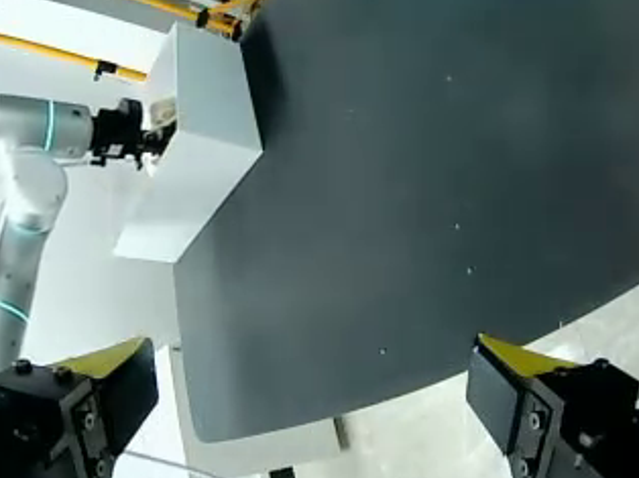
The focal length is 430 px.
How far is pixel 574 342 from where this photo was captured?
87.9 centimetres

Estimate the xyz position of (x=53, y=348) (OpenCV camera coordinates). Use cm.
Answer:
(-97.0, 43.0, 132.9)

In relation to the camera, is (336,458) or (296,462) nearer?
(296,462)

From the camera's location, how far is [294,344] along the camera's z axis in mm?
526

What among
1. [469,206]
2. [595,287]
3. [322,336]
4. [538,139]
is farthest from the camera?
[322,336]

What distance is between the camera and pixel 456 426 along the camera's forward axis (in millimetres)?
1132

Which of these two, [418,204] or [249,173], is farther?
[249,173]

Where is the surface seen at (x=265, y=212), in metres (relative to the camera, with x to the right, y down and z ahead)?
(-0.077, -0.038, 0.610)

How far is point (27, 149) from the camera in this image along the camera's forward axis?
0.56 m

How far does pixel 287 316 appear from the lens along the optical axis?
541 millimetres

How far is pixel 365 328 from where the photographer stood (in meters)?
0.44

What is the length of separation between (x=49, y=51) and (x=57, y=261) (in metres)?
0.82

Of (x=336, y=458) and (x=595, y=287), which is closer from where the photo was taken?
(x=595, y=287)

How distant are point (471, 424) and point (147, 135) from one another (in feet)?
3.62

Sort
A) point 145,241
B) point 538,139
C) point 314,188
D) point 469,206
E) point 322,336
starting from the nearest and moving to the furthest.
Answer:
point 538,139 < point 469,206 < point 322,336 < point 314,188 < point 145,241

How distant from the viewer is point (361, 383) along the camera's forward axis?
1.416ft

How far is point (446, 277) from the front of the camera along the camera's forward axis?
1.201 ft

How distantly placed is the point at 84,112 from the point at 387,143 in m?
0.52

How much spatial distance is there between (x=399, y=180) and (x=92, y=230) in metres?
1.54

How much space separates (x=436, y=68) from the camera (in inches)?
15.54

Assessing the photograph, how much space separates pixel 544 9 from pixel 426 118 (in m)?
0.16

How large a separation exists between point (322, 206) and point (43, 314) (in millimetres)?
1366

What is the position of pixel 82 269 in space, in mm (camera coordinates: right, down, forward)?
(-931, 139, 1509)
